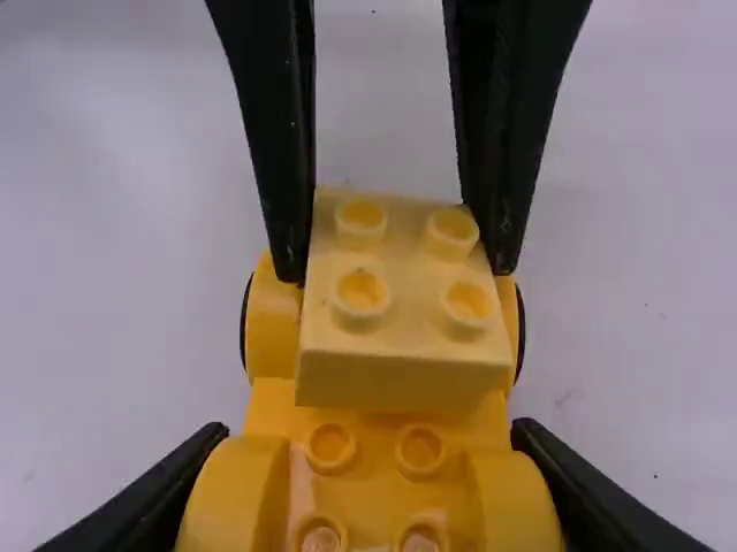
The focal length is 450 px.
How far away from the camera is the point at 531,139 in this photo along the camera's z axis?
7.3cm

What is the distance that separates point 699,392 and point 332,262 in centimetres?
10.1

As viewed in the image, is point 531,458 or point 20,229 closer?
point 531,458

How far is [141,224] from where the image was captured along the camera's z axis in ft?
0.501

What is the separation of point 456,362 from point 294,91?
0.048 m

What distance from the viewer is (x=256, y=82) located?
0.218ft

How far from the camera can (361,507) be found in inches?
2.98

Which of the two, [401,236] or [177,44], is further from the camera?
[177,44]

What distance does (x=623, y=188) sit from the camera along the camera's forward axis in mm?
164

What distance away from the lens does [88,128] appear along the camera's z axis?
19.1 centimetres

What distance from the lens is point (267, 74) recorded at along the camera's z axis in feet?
0.217

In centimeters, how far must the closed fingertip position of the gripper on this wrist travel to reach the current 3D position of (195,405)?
4.7

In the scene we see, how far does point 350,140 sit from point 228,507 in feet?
0.489

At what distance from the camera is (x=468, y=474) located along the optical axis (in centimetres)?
7.6

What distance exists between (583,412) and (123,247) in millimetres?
144

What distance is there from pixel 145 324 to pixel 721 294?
168 millimetres

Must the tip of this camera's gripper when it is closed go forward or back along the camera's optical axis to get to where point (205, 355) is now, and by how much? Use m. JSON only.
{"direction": "forward", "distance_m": 0.025}

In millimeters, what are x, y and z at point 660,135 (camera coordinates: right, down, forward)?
(121, -61, 186)

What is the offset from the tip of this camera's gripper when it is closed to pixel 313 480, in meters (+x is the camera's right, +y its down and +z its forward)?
(-0.010, 0.000, -0.016)

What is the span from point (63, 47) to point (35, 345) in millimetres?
199

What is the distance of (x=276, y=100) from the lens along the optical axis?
0.068 meters

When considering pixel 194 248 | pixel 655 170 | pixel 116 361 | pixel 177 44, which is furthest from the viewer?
pixel 177 44

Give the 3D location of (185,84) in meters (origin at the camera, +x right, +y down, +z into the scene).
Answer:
(-0.088, -0.094, 0.214)

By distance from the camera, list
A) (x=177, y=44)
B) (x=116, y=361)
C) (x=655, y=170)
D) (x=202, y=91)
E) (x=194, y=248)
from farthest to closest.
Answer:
(x=177, y=44) → (x=202, y=91) → (x=655, y=170) → (x=194, y=248) → (x=116, y=361)

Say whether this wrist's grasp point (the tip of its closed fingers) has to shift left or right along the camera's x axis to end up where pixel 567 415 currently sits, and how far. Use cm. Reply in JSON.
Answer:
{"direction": "right", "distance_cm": 4.7}

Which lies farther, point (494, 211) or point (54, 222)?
point (54, 222)

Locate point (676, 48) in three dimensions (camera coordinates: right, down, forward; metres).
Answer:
(0.162, -0.123, 0.237)
